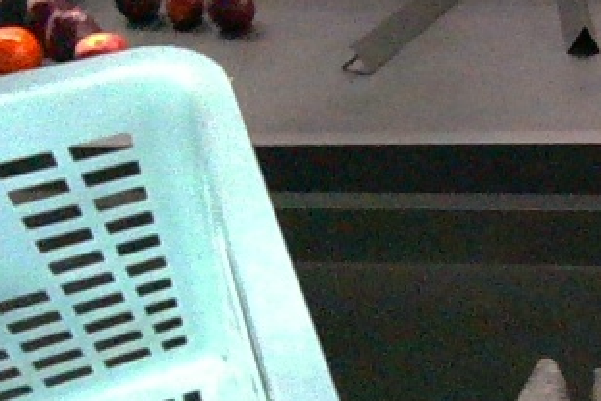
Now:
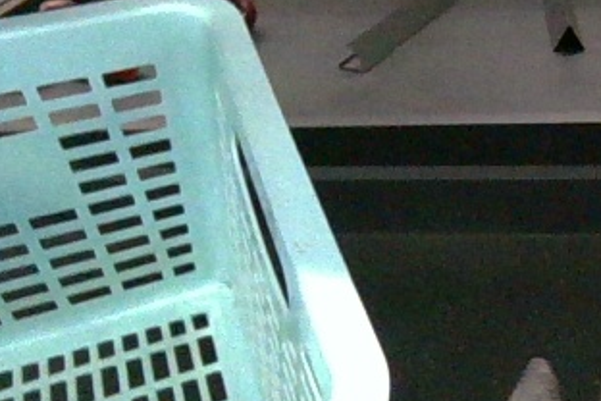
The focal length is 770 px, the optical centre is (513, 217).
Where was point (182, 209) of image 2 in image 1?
[169, 282]
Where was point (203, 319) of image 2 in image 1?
[196, 397]
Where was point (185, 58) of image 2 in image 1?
[165, 128]
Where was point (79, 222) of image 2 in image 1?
[52, 303]
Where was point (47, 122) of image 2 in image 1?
[6, 202]
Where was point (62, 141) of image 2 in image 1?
[26, 221]
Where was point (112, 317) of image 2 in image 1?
[94, 399]
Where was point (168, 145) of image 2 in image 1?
[150, 217]
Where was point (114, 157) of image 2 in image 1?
[88, 233]
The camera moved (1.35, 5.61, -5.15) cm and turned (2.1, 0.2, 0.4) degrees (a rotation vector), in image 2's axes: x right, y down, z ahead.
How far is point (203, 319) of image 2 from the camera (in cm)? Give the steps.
Match in image 1: (196, 397)
Lens distortion: small
With the camera's turn undone = (196, 397) rotated by (-2.1, -0.2, -0.4) degrees = (191, 430)
Shift in y = 430 − 319 = 111 px
Pixels from centre = 430 − 217 = 213 px
Depth = (focal length × move down − pixels from centre × move ahead) / shift = (770 × 5.61 − 213 × (-5.15)) / 111 = (4319.7 − (-1096.95)) / 111 = 5416.65 / 111 = 48.8 cm
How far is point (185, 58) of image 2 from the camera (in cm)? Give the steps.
Match in image 1: (165, 128)
Lens distortion: small
With the camera's turn undone = (165, 128) rotated by (-2.1, -0.2, -0.4) degrees = (162, 159)
Shift in y = 159 − 58 = 101 px
Pixels from centre = 159 − 217 = -58 px
Depth = (focal length × move down − pixels from centre × move ahead) / shift = (770 × 5.61 − (-58) × (-5.15)) / 101 = (4319.7 − 298.7) / 101 = 4021 / 101 = 39.8 cm
